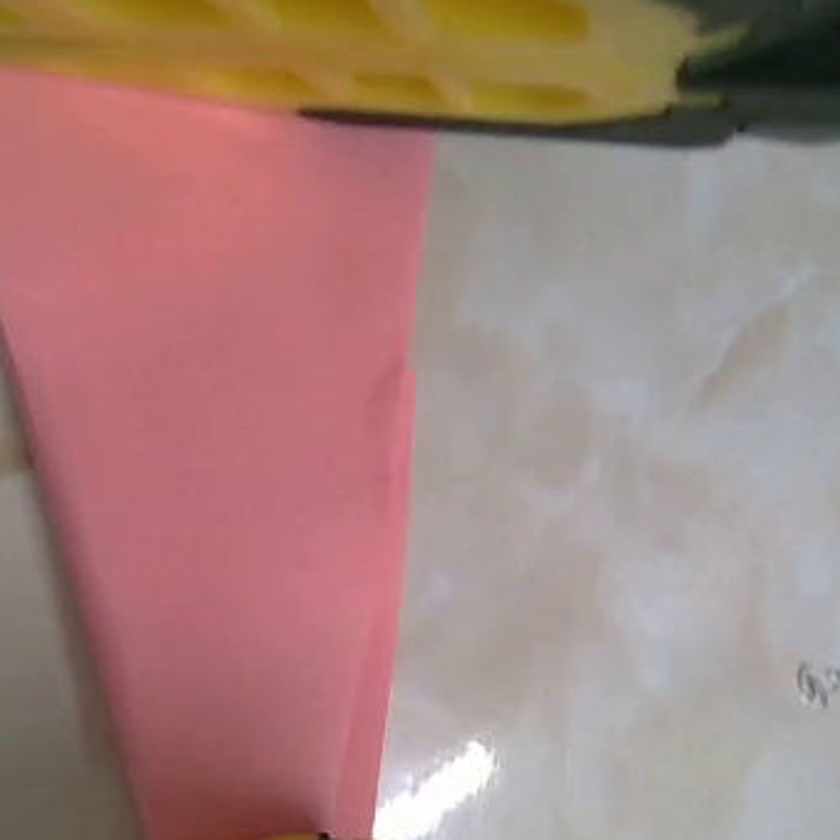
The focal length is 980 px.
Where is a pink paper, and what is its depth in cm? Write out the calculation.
Location: (200, 267)
Opposite edges: (172, 100), (374, 791)
Span in pixels = √((374 − 172)² + (791 − 100)²) = 720 px
Actual span ≈ 6.9 cm
Depth = focal length × actual span / span in pixels = 980 × 6.9 / 720 = 9.4 cm
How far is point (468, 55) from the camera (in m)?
0.069
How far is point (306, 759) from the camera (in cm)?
9.4
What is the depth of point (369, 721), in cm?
9.8
